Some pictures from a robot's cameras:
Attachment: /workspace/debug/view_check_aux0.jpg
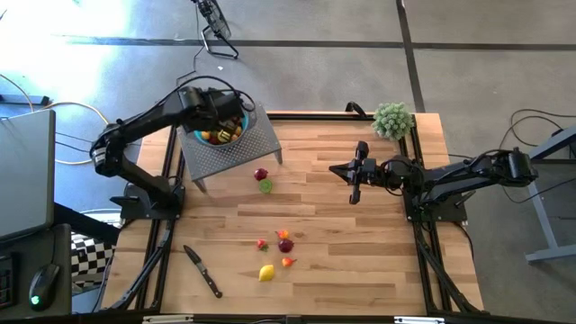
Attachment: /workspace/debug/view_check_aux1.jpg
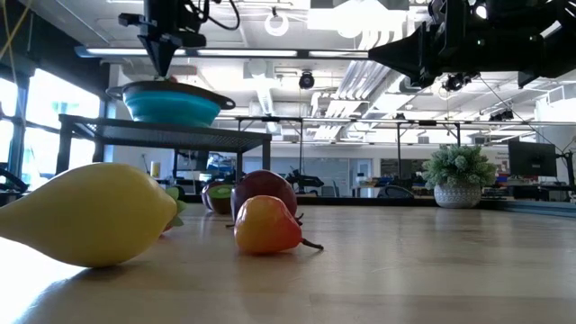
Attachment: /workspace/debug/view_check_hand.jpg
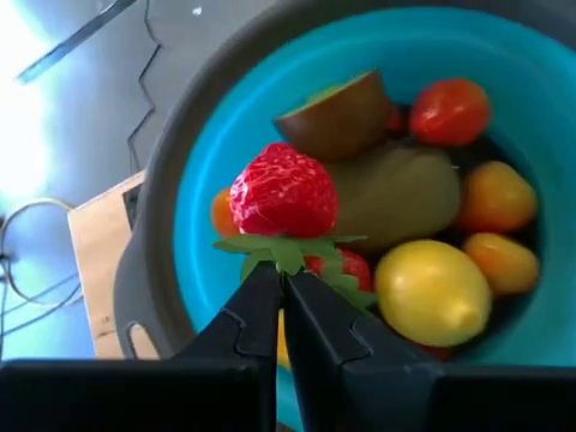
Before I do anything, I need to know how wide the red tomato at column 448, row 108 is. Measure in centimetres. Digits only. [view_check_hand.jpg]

3.2

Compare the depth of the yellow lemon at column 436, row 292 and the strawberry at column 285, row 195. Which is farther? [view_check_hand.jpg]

yellow lemon

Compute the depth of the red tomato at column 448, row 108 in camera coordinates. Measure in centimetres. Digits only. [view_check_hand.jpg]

16.0

